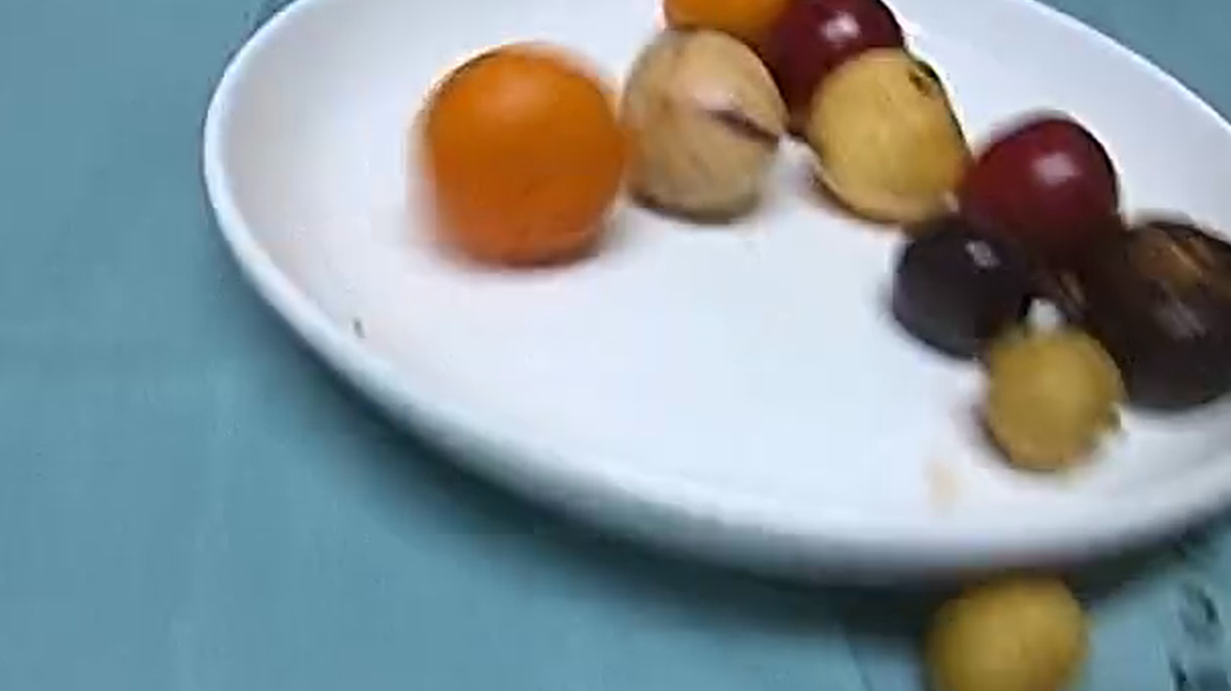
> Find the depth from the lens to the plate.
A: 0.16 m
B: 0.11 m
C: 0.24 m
C
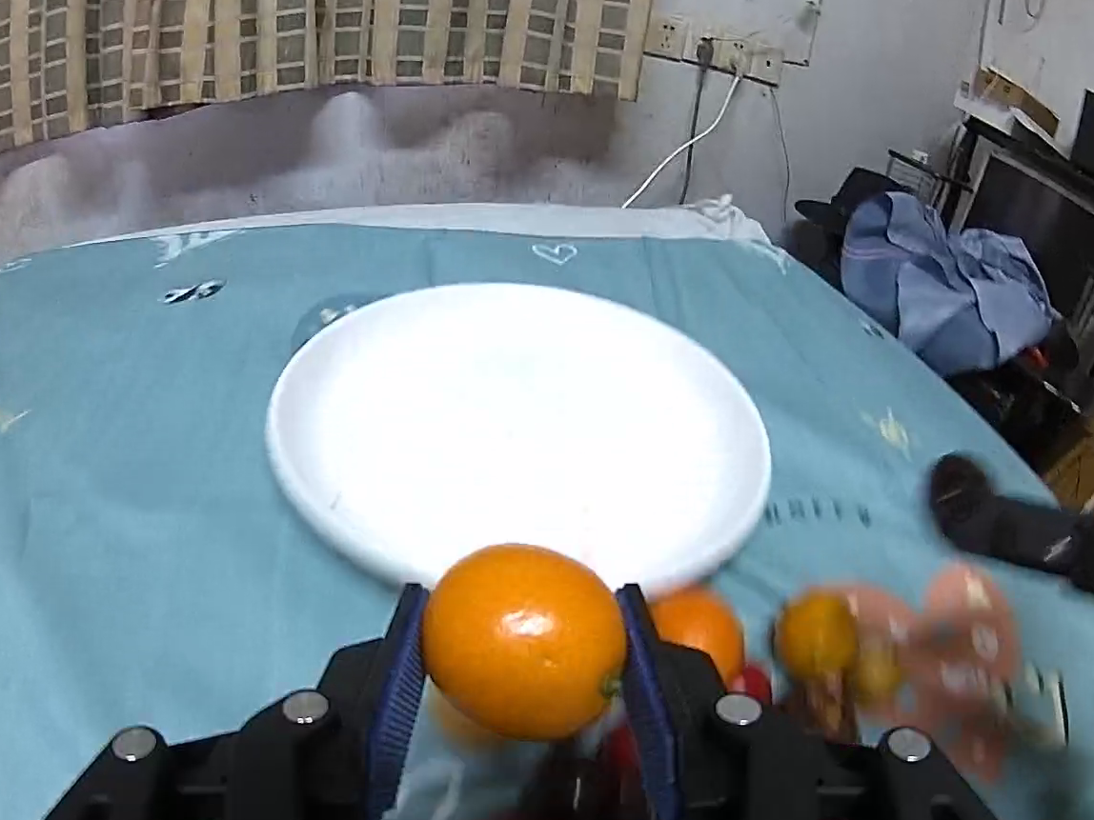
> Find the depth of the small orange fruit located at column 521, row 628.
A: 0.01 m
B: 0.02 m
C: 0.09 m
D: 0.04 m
C
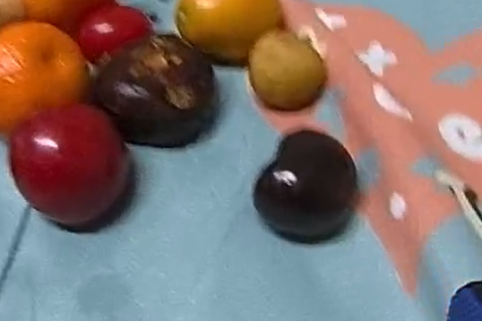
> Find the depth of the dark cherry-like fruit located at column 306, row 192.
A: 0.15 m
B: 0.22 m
A
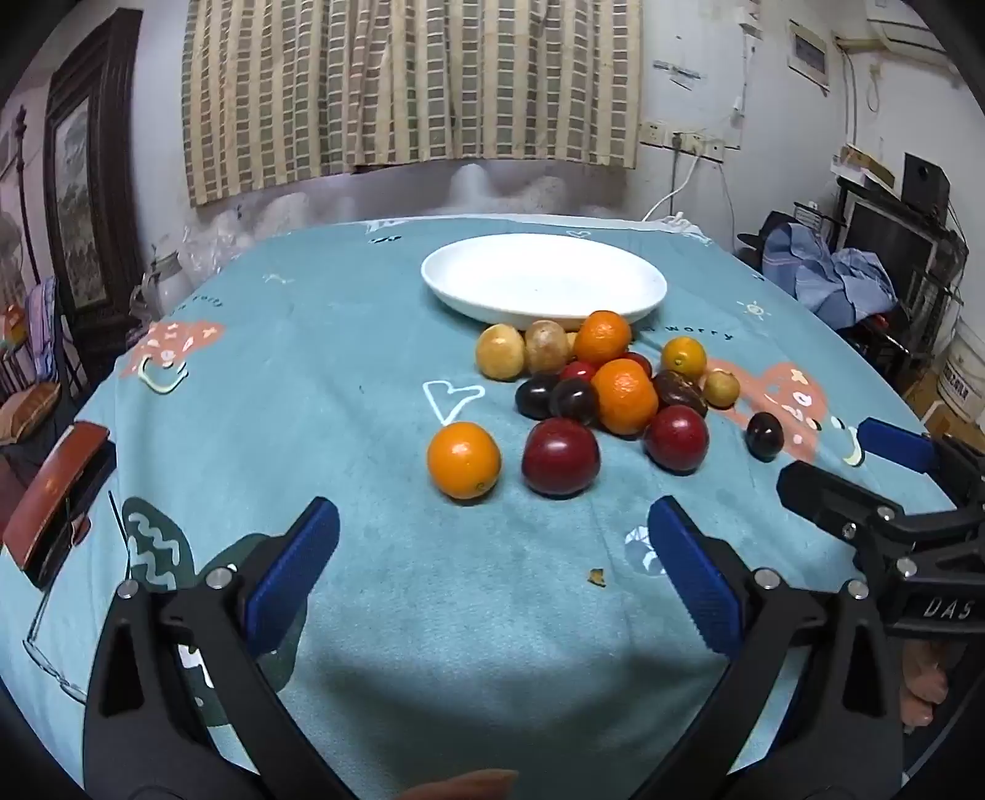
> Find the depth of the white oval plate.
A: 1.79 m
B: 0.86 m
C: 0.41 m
C
